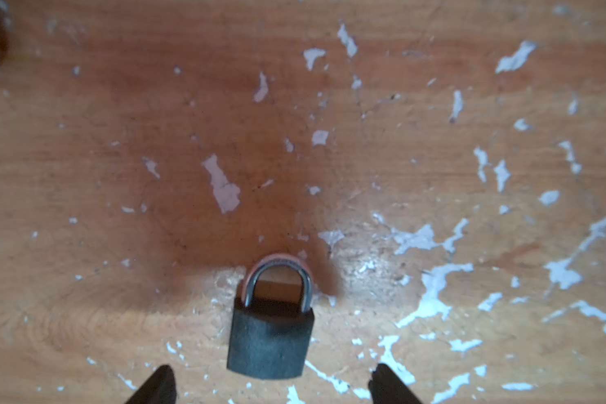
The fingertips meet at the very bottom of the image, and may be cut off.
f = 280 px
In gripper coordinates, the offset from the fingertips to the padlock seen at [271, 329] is 0.1 cm right, 0.7 cm up and 1.5 cm forward.
